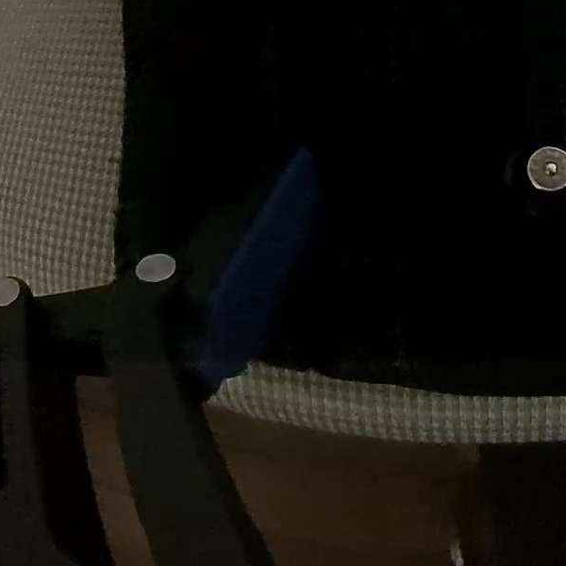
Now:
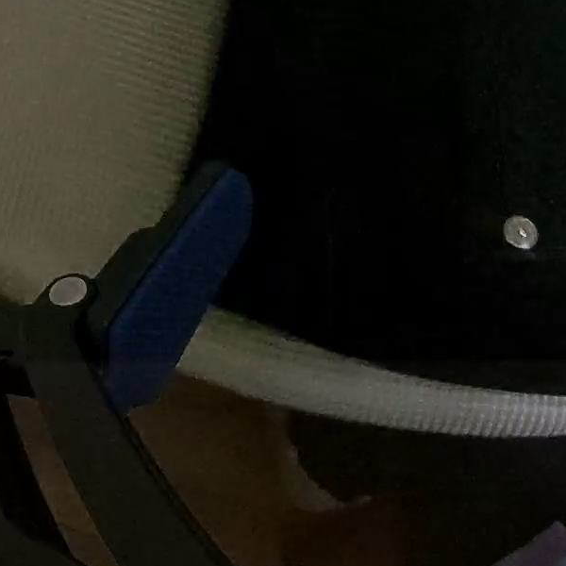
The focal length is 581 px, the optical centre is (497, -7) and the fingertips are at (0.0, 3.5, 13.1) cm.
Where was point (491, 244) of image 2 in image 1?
[520, 193]
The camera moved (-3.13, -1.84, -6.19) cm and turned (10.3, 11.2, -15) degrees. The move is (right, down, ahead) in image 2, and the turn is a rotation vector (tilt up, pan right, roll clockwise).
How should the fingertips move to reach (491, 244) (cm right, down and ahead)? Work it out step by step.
Same point in image 1: (520, 193)
Lens distortion: significant, but it mostly cancels in the depth
With the camera's turn undone = (520, 193) rotated by (-10.3, -11.2, 15) degrees = (330, 307)
Parallax in x = 330 - 491 = -161 px
Pixels from centre = 330 - 497 = -167 px
Depth = (focal length * move right - pixels from centre * move ahead) / parallax = (581 * (-3.13) - (-167) * (-6.19)) / (-161) = (-1818.53 - 1033.73) / (-161) = -2852.26 / (-161) = 17.7 cm
Right of the camera: about -0.2 cm
Down from the camera: about 8.2 cm
Offset = (right, down, depth) - fingertips = (-0.2, 8.2, 17.7) - (0.0, 3.5, 13.1) = (-0.2, 4.7, 4.6) cm
Between the fingers? no
